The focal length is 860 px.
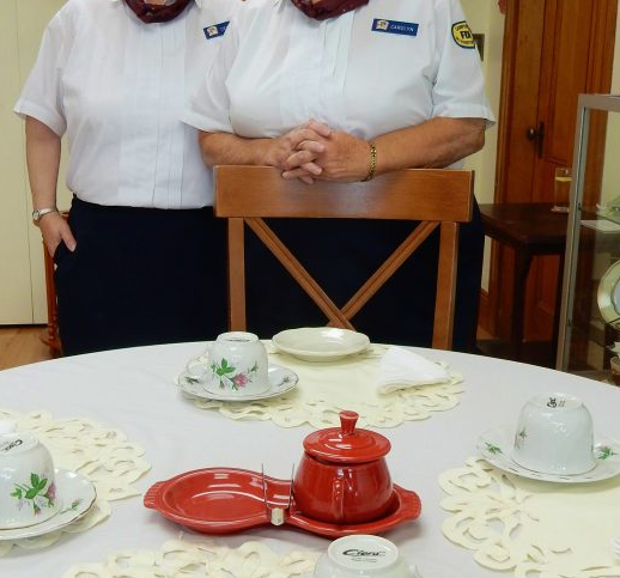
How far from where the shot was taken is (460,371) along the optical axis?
120 centimetres

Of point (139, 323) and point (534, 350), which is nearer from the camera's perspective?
point (139, 323)

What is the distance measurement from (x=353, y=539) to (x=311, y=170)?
36.1 inches

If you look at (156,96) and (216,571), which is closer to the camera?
(216,571)

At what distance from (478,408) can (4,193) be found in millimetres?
2947

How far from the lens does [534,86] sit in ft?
10.7

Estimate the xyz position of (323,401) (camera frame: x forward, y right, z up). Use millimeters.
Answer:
(1089, 17, -140)

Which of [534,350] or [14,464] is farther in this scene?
[534,350]

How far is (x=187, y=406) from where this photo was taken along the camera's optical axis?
1.06 m

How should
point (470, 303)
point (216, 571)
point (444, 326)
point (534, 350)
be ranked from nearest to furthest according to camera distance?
point (216, 571), point (444, 326), point (470, 303), point (534, 350)

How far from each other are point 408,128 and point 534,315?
1911mm

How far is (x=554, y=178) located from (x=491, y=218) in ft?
1.76

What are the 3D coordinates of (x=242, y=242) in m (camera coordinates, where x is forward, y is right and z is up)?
(1.51, -0.12, 0.08)

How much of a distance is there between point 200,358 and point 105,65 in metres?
1.03

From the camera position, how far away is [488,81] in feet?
11.5

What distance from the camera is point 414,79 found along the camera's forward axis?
1648 mm

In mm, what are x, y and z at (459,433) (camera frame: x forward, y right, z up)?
(999, 171, -165)

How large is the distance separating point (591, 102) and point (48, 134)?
137cm

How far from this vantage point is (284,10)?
171 cm

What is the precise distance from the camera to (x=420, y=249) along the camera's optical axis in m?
1.71

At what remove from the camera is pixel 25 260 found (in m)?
3.64

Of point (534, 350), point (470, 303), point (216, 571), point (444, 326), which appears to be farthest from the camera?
point (534, 350)

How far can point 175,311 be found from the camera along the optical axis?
2034 mm
